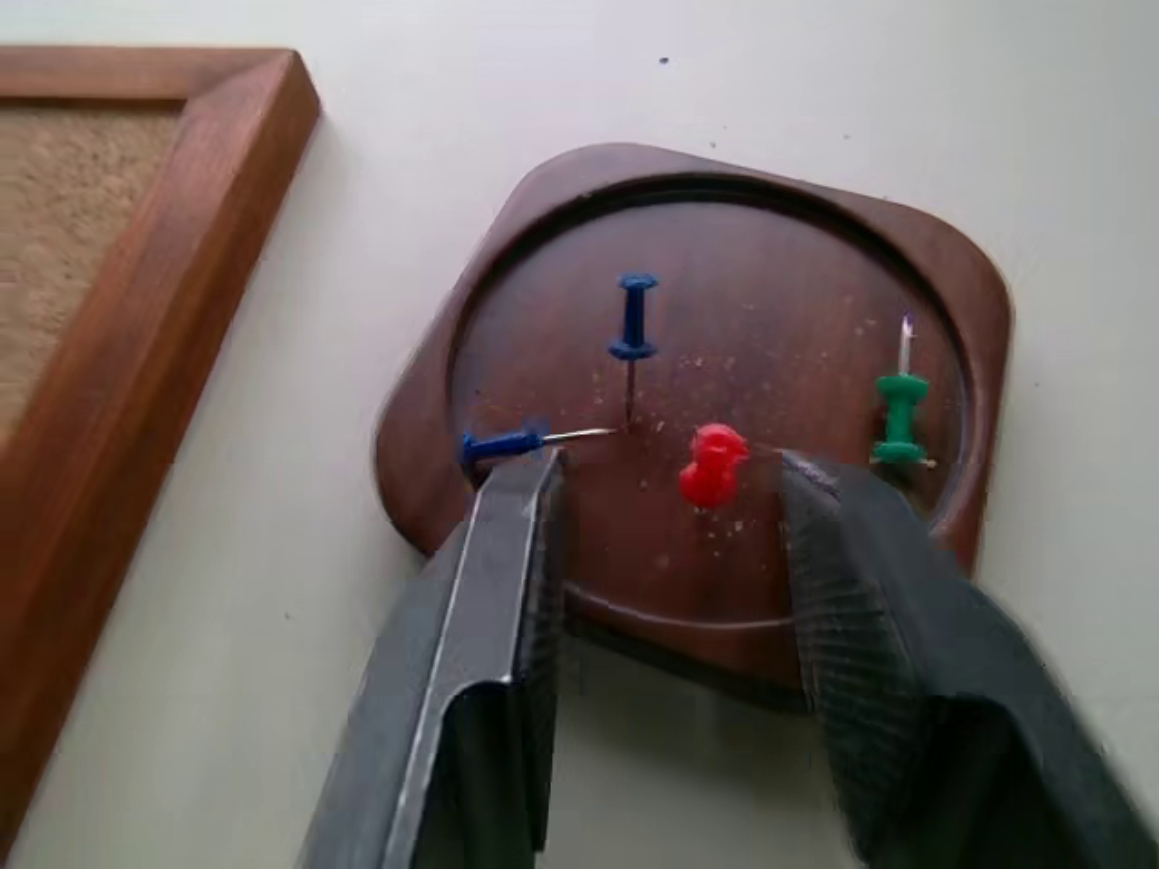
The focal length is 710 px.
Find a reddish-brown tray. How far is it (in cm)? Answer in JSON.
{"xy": [790, 279], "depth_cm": 13.1}
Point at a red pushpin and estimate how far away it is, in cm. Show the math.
Position in the image: (718, 448)
Endpoints: (699, 507), (728, 427)
Apparent size = sqrt((728 - 699)^2 + (507 - 427)^2) = 85 px
True size ≈ 1.3 cm
Depth = focal length * true size / apparent size = 710 * 1.3 / 85 = 10.9 cm
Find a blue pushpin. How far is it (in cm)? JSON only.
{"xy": [634, 348], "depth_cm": 11.9}
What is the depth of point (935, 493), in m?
0.11
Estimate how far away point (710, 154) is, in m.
0.16
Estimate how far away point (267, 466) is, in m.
0.12
